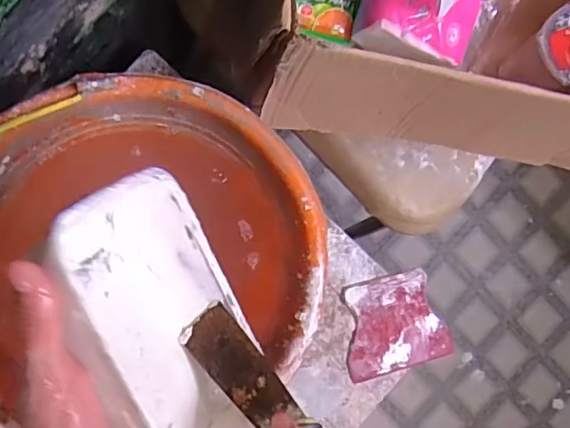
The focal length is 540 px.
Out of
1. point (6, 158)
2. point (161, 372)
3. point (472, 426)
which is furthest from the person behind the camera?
point (472, 426)

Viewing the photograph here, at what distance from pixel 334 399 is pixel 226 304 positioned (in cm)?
30.9

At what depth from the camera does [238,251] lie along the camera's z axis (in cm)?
44.9

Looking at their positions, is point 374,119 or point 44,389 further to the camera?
point 374,119

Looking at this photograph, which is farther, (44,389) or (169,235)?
(169,235)

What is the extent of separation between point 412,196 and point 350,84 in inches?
7.82

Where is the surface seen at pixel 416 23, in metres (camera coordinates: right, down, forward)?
(0.115, -0.168, 0.490)

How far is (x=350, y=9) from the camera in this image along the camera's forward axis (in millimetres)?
526

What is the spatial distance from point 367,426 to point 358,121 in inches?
31.73

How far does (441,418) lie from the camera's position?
110.9cm

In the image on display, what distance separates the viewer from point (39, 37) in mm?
425

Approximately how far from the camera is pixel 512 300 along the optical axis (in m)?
1.130

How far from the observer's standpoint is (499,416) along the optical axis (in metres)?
1.140

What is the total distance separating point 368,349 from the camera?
0.604 meters

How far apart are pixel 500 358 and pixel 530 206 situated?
1.044ft

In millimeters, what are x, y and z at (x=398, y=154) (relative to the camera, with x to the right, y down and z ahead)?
(113, -59, 553)

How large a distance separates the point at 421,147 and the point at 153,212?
0.327m

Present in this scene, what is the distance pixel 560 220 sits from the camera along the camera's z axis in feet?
3.760

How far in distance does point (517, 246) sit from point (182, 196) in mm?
974

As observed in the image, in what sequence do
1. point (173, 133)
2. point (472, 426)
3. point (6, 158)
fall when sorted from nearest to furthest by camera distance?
point (6, 158) < point (173, 133) < point (472, 426)

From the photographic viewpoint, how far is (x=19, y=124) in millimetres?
358

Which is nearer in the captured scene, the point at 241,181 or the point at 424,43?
the point at 241,181

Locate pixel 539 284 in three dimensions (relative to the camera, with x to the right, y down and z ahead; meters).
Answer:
(0.519, 0.145, 1.134)
